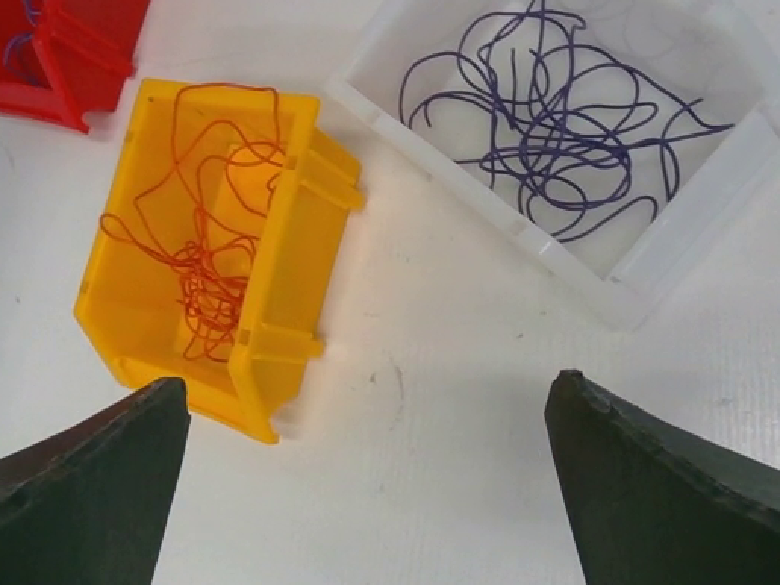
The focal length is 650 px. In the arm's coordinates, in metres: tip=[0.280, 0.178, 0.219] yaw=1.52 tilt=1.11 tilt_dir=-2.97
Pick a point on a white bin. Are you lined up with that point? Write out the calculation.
White bin: at (667, 26)
Spot straight below the gripper: (525, 401)
Error right in the image: about 0.079 m
Error up in the image: about 0.153 m
Image right, in the arm's axes = (cos(yaw), sin(yaw)) = (cos(1.52), sin(1.52)) = (0.051, 0.999)
Image up, in the arm's axes = (-sin(yaw), cos(yaw)) = (-0.999, 0.051)
Move = error right * image right + error up * image up = 0.079 * (0.051, 0.999) + 0.153 * (-0.999, 0.051) = (-0.149, 0.087) m
Goal = tip + move = (0.280, 0.178) + (-0.149, 0.087) = (0.131, 0.265) m
Length of the move = sqrt((-0.149)^2 + 0.087^2) = 0.173 m
Lined up (within 0.02 m)? 0.173 >= 0.02, so no
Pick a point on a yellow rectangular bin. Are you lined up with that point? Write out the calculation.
Yellow rectangular bin: at (235, 196)
Spot straight below the gripper: (525, 401)
Error right in the image: about -0.179 m
Error up in the image: about 0.134 m
Image right, in the arm's axes = (cos(yaw), sin(yaw)) = (cos(1.52), sin(1.52)) = (0.051, 0.999)
Image up, in the arm's axes = (-sin(yaw), cos(yaw)) = (-0.999, 0.051)
Move = error right * image right + error up * image up = -0.179 * (0.051, 0.999) + 0.134 * (-0.999, 0.051) = (-0.143, -0.172) m
Goal = tip + move = (0.280, 0.178) + (-0.143, -0.172) = (0.137, 0.006) m
Length of the move = sqrt((-0.143)^2 + (-0.172)^2) = 0.224 m
Lined up (within 0.02 m)? 0.224 >= 0.02, so no
